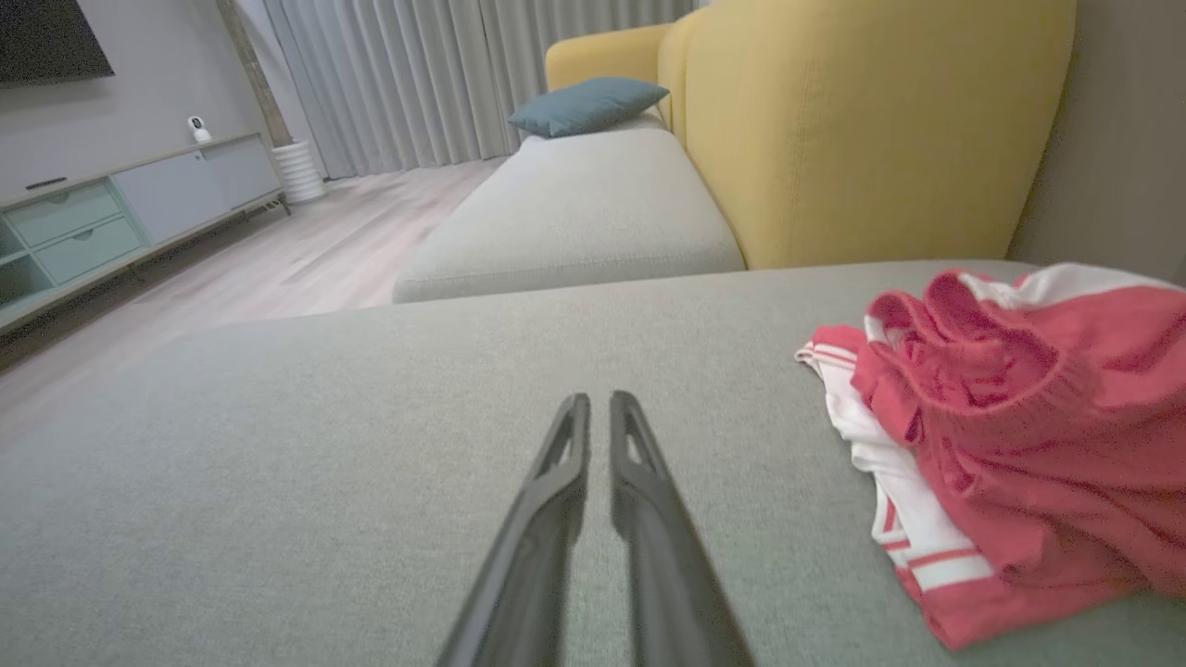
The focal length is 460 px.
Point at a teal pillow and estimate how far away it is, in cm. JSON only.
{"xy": [578, 109], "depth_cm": 157.0}
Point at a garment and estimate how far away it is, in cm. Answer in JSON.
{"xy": [1056, 503], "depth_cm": 17.3}
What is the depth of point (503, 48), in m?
3.217
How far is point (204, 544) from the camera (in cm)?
26.7
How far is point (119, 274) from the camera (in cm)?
222.4
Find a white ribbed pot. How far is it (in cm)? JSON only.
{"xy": [294, 158], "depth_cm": 294.4}
